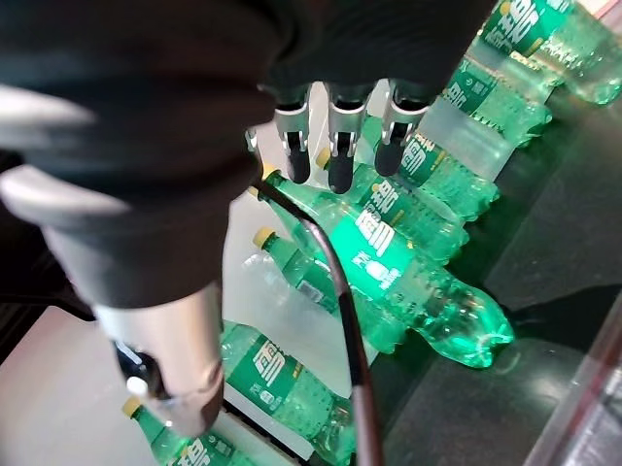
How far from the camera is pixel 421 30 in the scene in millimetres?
66

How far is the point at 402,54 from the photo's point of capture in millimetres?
73

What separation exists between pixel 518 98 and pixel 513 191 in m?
0.14

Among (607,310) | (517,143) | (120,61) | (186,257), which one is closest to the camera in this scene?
(120,61)

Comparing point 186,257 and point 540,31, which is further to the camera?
point 540,31

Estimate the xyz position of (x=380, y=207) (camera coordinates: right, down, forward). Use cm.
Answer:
(10.2, -5.0, 37.3)

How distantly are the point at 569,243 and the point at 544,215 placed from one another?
0.06m

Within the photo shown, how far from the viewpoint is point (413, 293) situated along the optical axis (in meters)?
0.23

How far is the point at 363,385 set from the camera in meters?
0.08

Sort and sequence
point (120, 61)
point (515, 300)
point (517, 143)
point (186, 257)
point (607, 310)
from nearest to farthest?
point (120, 61)
point (186, 257)
point (607, 310)
point (515, 300)
point (517, 143)

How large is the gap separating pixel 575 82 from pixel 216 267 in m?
0.41

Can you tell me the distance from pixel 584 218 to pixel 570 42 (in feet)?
0.61

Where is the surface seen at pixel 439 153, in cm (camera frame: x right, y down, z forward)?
(18.2, -12.0, 39.1)

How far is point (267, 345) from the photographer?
1.078 ft

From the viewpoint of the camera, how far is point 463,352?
0.23 meters

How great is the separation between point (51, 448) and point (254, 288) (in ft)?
1.10

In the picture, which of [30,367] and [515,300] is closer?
[515,300]

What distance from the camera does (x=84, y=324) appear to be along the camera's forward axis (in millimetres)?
420

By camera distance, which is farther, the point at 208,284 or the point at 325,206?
the point at 325,206

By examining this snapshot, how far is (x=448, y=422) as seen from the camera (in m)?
0.23

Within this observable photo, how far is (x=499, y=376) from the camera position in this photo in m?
0.21

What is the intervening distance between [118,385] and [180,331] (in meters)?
0.42

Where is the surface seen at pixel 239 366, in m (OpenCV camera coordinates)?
(-0.058, 0.122, 0.316)
